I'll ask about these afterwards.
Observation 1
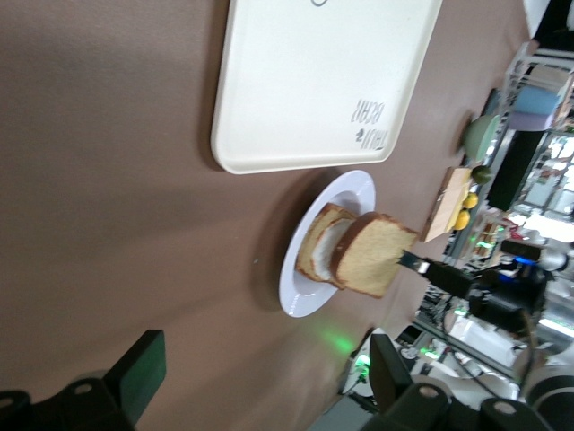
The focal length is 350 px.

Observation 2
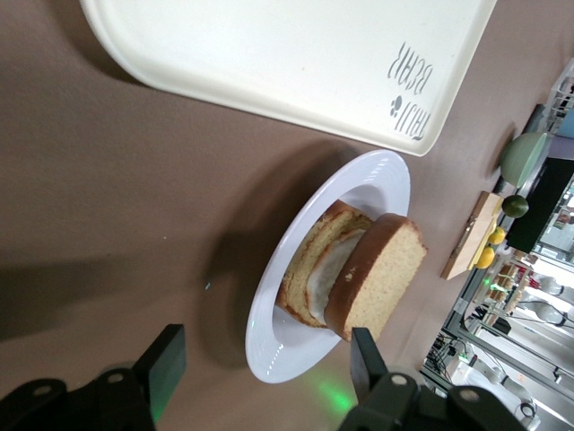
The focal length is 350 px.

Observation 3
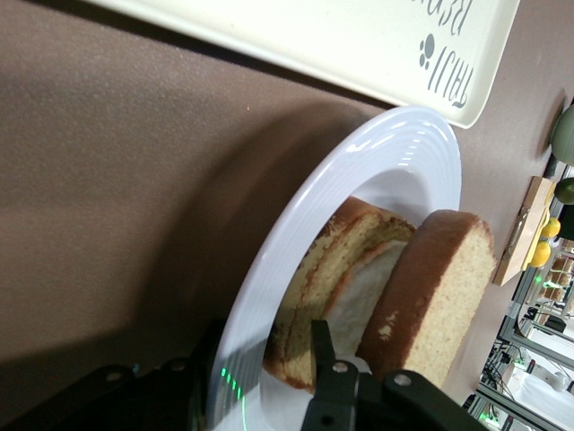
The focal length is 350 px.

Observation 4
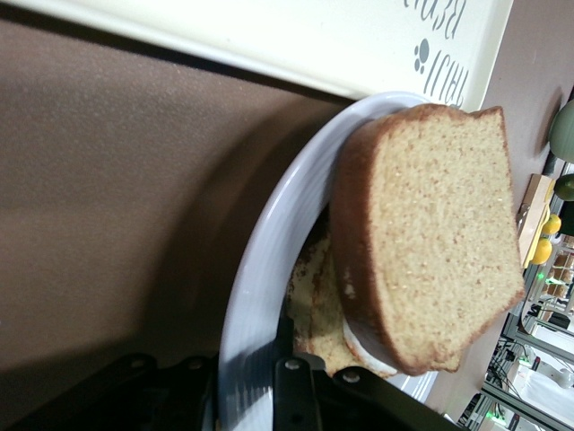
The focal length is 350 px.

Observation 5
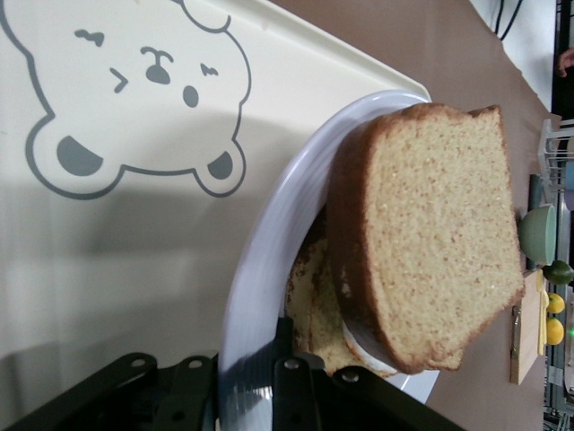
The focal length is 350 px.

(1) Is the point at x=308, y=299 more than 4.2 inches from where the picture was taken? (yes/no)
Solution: yes
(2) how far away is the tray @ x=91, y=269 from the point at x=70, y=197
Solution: approximately 1.2 inches
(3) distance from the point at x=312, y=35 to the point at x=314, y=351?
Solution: approximately 7.9 inches
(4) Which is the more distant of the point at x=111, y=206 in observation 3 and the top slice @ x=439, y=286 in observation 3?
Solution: the top slice @ x=439, y=286 in observation 3
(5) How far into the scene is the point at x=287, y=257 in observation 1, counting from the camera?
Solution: approximately 15.7 inches
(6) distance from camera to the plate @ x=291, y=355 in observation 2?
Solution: approximately 12.1 inches
